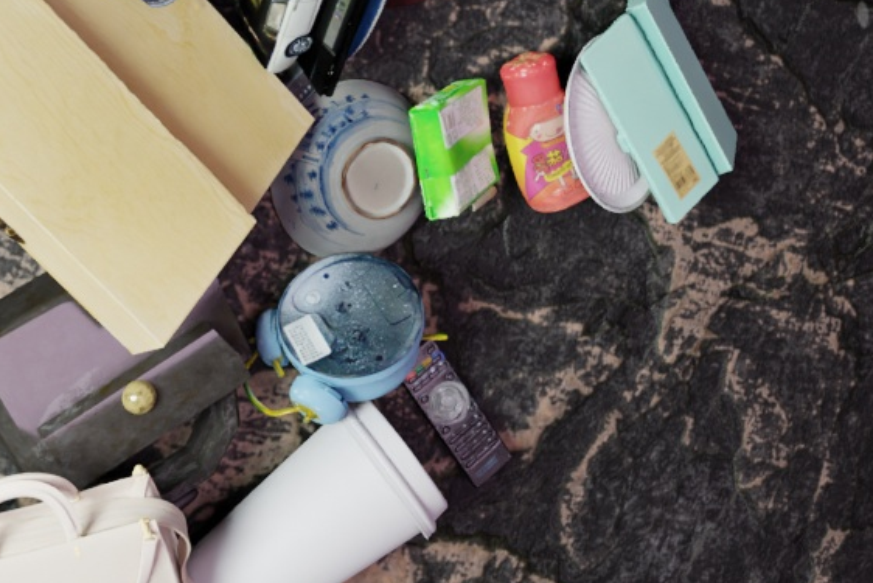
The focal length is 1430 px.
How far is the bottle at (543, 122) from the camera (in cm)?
123.0
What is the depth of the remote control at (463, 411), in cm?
124.9
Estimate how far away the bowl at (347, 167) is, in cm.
115.9
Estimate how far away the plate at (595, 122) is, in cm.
124.7
